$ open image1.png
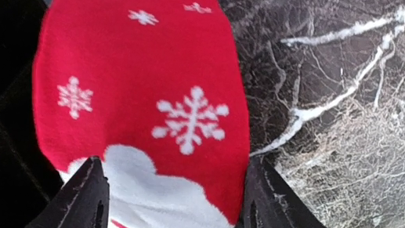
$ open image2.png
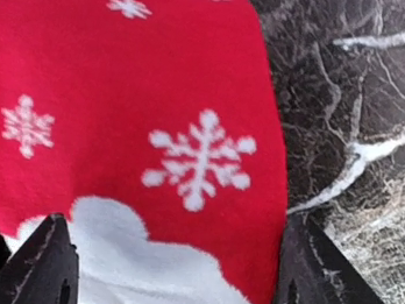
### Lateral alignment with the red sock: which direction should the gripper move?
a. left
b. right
a

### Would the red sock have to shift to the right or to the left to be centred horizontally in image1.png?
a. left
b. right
b

